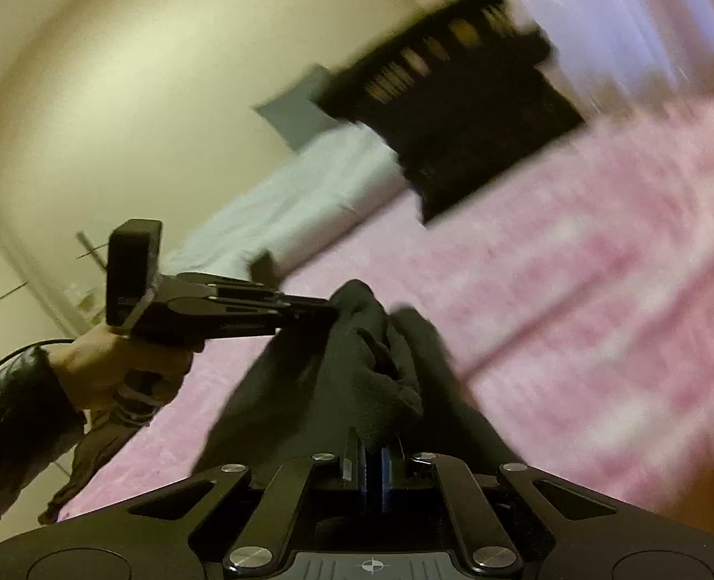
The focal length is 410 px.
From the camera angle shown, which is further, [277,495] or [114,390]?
[114,390]

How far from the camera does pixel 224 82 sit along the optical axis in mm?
2152

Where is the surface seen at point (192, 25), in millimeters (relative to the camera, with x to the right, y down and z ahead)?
(-994, -1649, 2031)

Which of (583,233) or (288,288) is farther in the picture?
(288,288)

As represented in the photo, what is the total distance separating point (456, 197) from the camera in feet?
2.332

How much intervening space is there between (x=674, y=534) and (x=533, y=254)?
1.222ft

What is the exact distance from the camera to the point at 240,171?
2.275m

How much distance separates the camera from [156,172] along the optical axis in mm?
2235

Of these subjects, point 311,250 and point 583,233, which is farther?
point 311,250

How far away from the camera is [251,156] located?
2262 mm

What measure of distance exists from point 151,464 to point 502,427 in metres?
0.603

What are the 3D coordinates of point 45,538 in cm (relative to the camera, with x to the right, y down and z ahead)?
(-5.4, 4.0, 4.7)

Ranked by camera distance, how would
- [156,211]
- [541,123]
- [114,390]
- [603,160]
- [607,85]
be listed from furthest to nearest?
[156,211] > [607,85] > [541,123] > [603,160] > [114,390]

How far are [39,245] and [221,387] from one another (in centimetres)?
248.2

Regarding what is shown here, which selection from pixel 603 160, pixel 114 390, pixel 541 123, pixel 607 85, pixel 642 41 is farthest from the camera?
pixel 607 85

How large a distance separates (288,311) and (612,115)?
2.134 ft

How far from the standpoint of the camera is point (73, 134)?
82.34 inches

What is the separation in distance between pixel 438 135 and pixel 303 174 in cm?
108.6

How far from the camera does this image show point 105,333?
32.4 centimetres

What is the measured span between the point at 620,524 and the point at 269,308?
31.5cm

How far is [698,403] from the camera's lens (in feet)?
0.490

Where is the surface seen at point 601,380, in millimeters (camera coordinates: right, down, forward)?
(141, 48, 207)

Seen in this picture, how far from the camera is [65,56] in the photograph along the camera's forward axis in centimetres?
193.8
